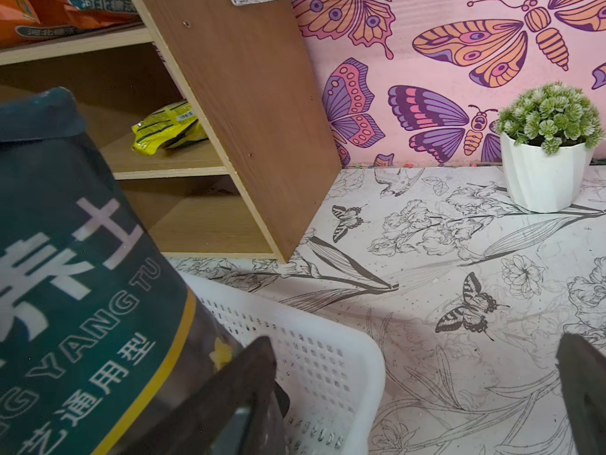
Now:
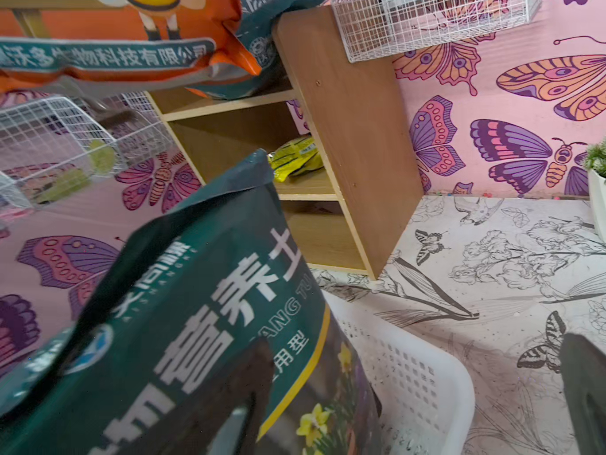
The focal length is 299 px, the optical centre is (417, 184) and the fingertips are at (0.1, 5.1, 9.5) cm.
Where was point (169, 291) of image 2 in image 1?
out of view
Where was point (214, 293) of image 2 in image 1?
out of view
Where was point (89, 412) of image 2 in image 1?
out of view
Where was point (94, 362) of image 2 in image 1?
out of view
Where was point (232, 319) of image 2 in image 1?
[3, 333]
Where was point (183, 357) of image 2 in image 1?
out of view
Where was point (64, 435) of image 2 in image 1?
out of view
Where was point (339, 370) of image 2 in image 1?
[212, 373]
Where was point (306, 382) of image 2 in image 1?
[153, 399]
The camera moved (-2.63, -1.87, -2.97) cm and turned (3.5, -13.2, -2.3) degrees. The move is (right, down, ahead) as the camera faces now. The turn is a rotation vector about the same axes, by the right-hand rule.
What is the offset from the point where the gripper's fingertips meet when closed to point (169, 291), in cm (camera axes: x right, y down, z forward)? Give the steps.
In image 1: out of view, so can't triangulate
Depth by eye ≈ 15.1 cm
Right of the camera ≈ -12.5 cm
Down from the camera ≈ 5.1 cm
From the fingertips = (right, down, depth) - fingertips = (-12.5, 5.1, 15.1) - (0.1, 5.1, 9.5) = (-12.6, 0.0, 5.6) cm
If I closed now, would that point be between the fingertips? no
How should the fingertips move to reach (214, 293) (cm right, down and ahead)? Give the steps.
In image 1: out of view, so can't triangulate
Depth by eye ≈ 17.2 cm
Right of the camera ≈ -11.7 cm
Down from the camera ≈ 5.9 cm
From the fingertips = (right, down, depth) - fingertips = (-11.7, 5.9, 17.2) - (0.1, 5.1, 9.5) = (-11.8, 0.8, 7.7) cm
If I closed now, would that point be between the fingertips? no
